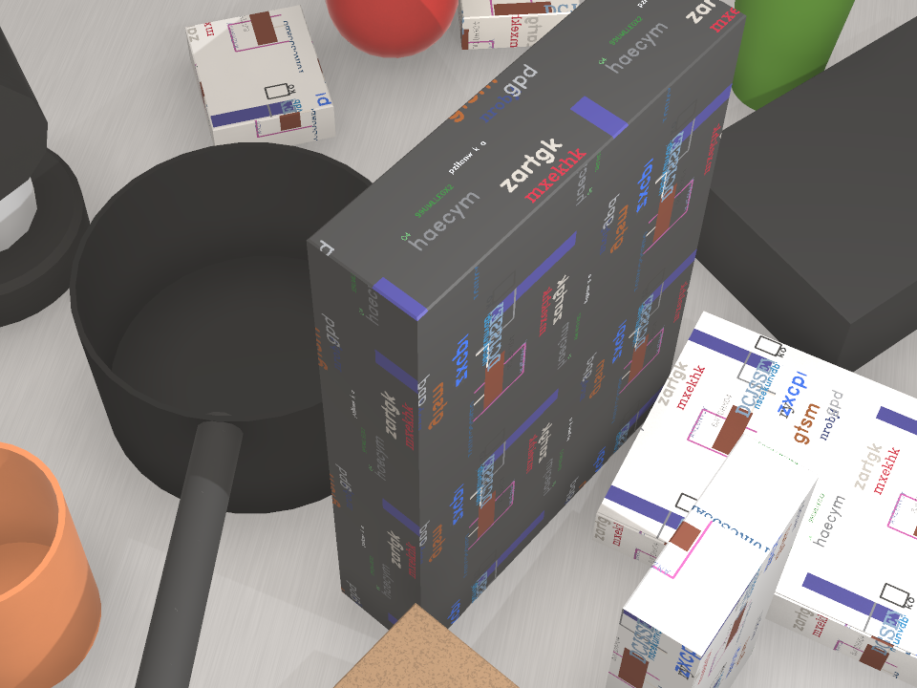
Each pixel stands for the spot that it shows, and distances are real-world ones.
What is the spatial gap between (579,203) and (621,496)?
241mm

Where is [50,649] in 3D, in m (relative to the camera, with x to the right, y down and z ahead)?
(-0.189, 0.142, 0.793)

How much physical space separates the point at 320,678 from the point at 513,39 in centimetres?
42.8

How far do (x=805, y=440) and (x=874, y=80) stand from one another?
0.735 ft

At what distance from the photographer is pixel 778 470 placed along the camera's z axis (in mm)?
687

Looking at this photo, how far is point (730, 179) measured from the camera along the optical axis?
919 mm

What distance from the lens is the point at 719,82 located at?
2.284 ft

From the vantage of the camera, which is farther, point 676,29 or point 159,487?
point 159,487

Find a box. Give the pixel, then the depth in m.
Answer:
(714, 576), 0.660 m

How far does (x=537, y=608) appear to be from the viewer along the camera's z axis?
0.85m

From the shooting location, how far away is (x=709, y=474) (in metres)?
0.86

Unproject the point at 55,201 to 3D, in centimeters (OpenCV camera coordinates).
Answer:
(-22.2, -7.9, 94.1)

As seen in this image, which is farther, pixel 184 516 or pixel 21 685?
pixel 21 685

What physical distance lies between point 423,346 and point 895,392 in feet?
1.20

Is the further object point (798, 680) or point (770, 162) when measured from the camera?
point (770, 162)

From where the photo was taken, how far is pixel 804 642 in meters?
0.84

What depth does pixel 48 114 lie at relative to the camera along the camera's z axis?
102.3 centimetres

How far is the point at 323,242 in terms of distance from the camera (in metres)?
0.61
